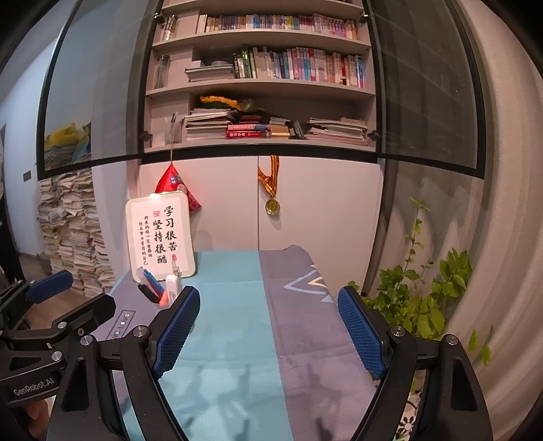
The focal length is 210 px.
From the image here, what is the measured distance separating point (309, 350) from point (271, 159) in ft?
2.164

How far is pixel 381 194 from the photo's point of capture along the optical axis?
82.8 centimetres

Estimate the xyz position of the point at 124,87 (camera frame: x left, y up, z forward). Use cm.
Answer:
(58.9, 58.4, 53.7)

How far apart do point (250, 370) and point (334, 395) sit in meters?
0.143

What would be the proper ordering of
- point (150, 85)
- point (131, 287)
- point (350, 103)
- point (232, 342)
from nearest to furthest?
point (232, 342)
point (131, 287)
point (150, 85)
point (350, 103)

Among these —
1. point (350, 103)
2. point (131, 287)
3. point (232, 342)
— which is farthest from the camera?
point (350, 103)

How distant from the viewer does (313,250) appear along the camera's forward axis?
911 mm

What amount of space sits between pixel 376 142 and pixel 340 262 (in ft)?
1.876

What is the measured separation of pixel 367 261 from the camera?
94.9 cm

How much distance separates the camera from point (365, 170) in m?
0.789

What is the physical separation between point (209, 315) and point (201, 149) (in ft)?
2.078

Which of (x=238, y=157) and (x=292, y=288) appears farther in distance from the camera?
(x=238, y=157)

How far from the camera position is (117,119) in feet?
1.932

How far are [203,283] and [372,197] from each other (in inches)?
29.71

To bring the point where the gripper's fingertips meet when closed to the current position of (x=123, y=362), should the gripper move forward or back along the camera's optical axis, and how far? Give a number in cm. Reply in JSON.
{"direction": "back", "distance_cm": 7.6}

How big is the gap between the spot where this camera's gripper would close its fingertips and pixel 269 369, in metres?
0.254

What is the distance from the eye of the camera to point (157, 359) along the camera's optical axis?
62 mm

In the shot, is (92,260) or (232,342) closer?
(232,342)

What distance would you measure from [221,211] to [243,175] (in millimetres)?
172

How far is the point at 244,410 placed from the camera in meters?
0.219

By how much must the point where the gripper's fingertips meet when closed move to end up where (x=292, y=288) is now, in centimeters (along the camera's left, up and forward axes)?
(-5.5, -10.6, 38.5)

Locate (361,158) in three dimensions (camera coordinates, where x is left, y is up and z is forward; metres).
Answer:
(-0.390, 0.313, 0.795)

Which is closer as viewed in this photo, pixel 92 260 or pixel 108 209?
pixel 108 209

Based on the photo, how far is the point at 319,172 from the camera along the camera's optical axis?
0.790m

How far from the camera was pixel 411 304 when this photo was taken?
0.538 metres

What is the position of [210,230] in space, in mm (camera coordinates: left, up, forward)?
(250, 4, 859)

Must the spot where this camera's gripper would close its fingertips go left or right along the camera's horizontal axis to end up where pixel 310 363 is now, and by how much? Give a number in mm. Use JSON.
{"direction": "right", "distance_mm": 68}
